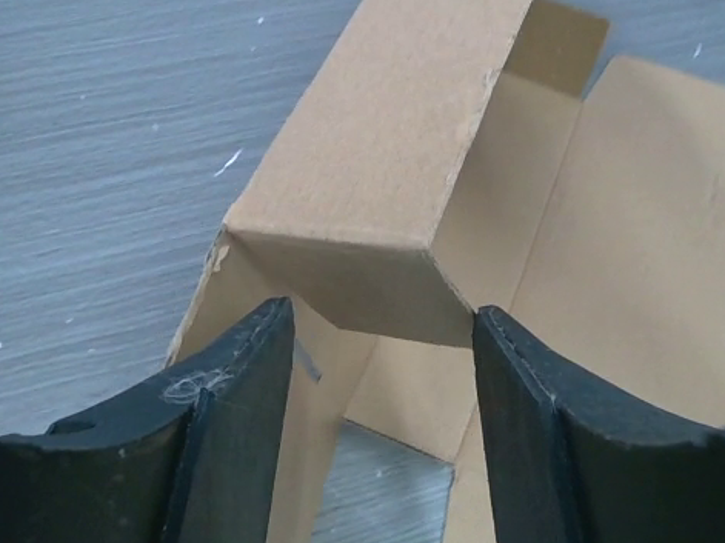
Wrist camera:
The spot at pixel (51, 263) sits 0.342 meters from the camera.
The spot at pixel (177, 66) sits 0.404 meters from the camera.
The spot at pixel (718, 486) sits 0.045 meters from the camera.
The spot at pixel (625, 46) sits 0.418 meters from the camera.
The spot at pixel (317, 414) sits 0.273 meters from the camera.
The spot at pixel (225, 366) sits 0.103 meters from the camera.
